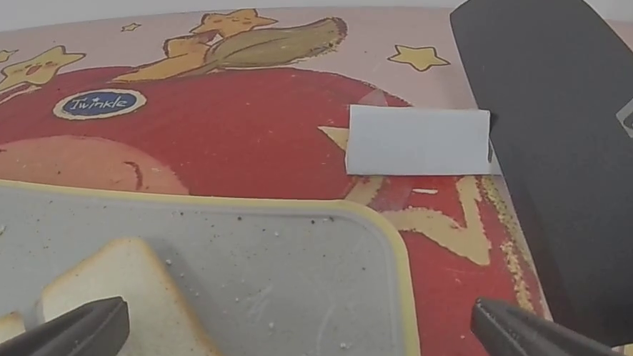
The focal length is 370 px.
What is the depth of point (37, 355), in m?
0.058
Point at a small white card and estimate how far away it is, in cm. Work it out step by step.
Pixel: (391, 140)
Opposite edges: (418, 108), (418, 175)
Size in pixels = 175 − 108 = 67 px
Real size ≈ 2.8 cm
Distance = focal length × real size ÷ size in pixels = 370 × 2.8 ÷ 67 = 15.5 cm
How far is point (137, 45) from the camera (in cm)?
29.5
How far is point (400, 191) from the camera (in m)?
0.148
